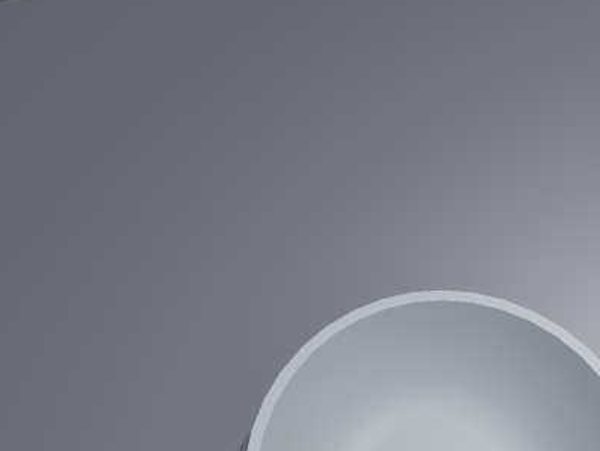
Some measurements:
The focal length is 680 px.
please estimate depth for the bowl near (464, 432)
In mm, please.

Somewhere near 172 mm.

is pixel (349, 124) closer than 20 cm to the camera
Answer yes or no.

No.

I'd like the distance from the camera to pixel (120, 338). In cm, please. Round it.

The camera is 21 cm from pixel (120, 338).

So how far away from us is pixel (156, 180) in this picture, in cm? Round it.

The depth is 24 cm.

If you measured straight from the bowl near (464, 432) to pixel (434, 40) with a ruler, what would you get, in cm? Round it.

Around 16 cm.

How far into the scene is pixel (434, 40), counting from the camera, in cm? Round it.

I'd estimate 27 cm.

